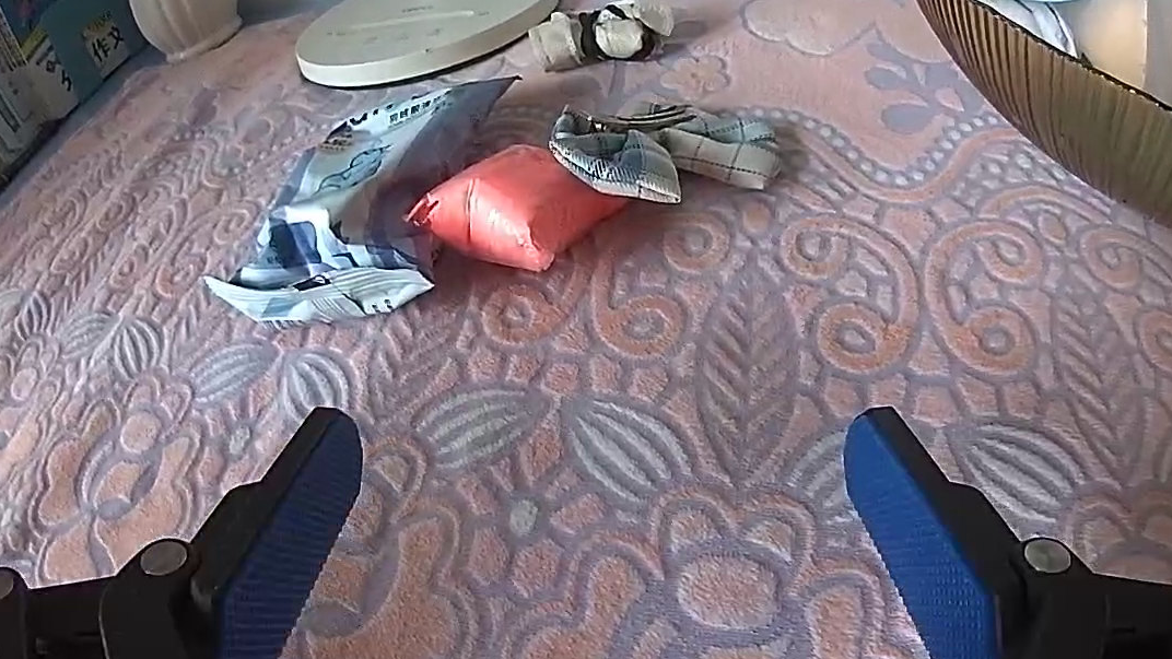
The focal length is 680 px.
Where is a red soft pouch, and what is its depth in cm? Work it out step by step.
Pixel: (514, 210)
Endpoints: (487, 261), (551, 156)
Size in pixels = √((551 − 487)² + (261 − 156)²) = 123 px
True size ≈ 3.7 cm
Depth = focal length × true size ÷ size in pixels = 680 × 3.7 ÷ 123 = 20.5 cm
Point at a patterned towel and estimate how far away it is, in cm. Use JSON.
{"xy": [635, 155], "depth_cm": 19.8}
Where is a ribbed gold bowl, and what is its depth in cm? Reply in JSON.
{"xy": [1085, 102], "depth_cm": 13.2}
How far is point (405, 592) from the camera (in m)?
0.139
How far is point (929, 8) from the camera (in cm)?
18.9
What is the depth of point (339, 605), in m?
0.137
